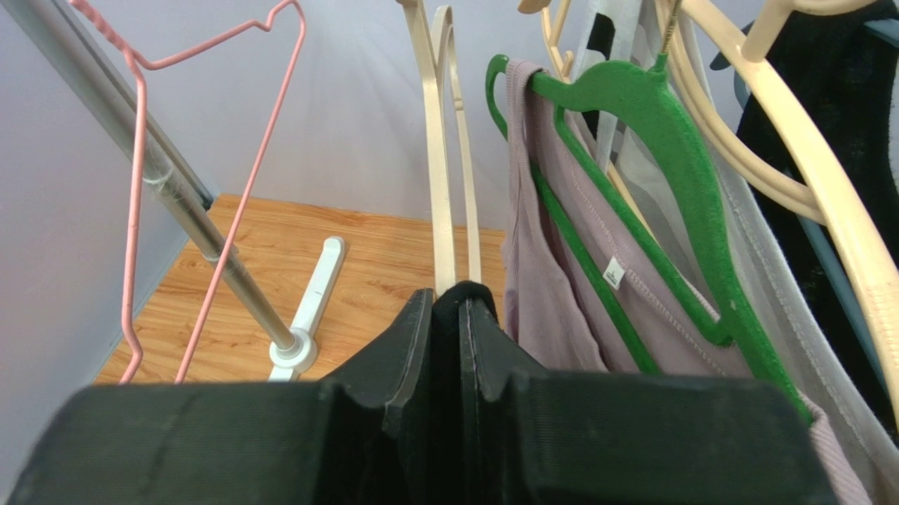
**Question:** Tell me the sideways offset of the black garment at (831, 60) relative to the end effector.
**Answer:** I'd say 7.0 inches right.

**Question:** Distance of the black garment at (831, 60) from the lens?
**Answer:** Roughly 8.0 inches.

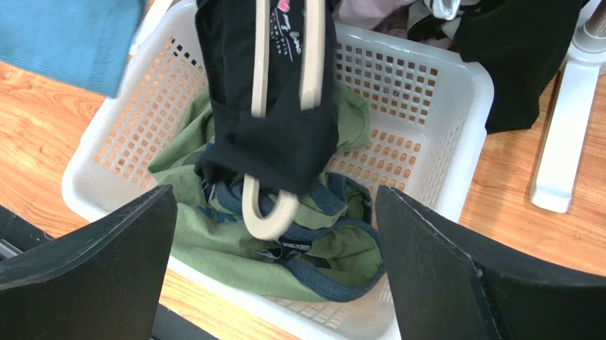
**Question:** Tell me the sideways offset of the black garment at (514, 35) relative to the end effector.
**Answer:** I'd say 6.1 inches right.

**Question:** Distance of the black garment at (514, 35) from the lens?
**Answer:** Roughly 10.5 inches.

